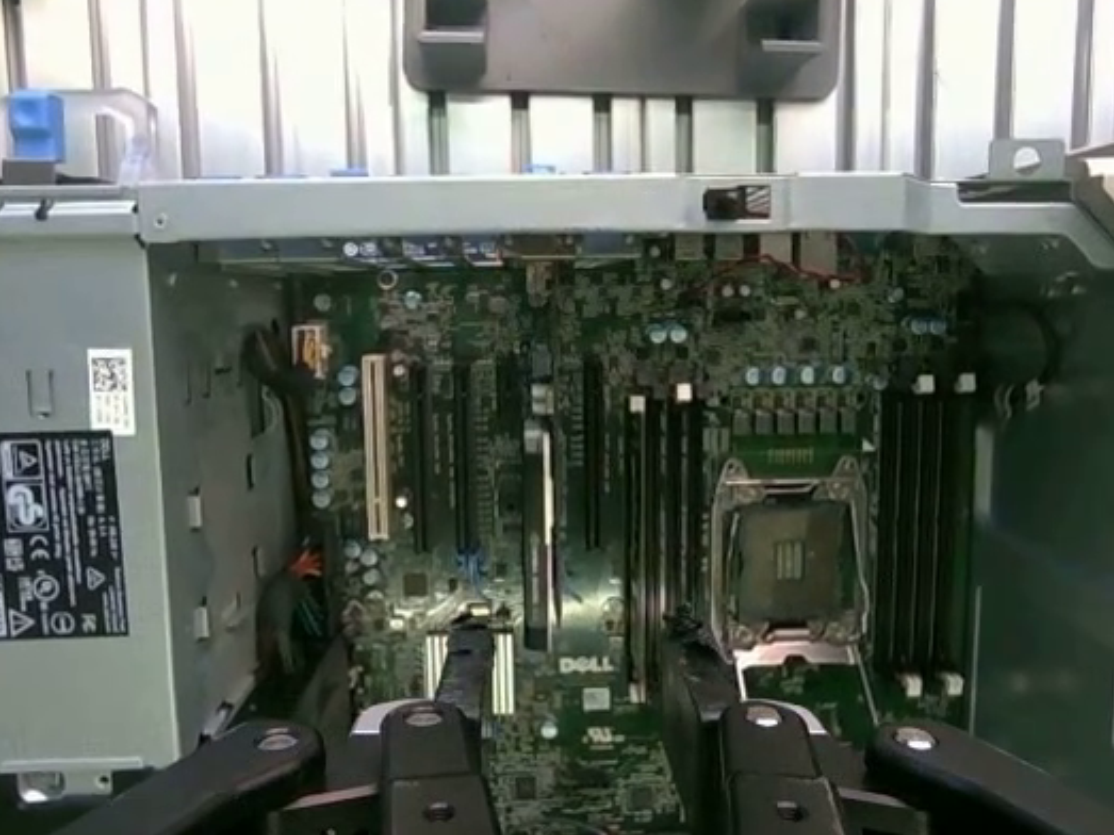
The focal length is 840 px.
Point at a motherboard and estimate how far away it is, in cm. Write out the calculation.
Location: (574, 444)
Opposite edges: (328, 545), (962, 522)
Size in the image = √((962 - 328)² + (545 - 522)²) = 634 px
Real size ≈ 30.7 cm
Depth = focal length · real size / size in the image = 840 · 30.7 / 634 = 40.7 cm
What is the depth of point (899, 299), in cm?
39.8
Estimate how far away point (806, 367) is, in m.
0.397
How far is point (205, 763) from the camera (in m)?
0.091
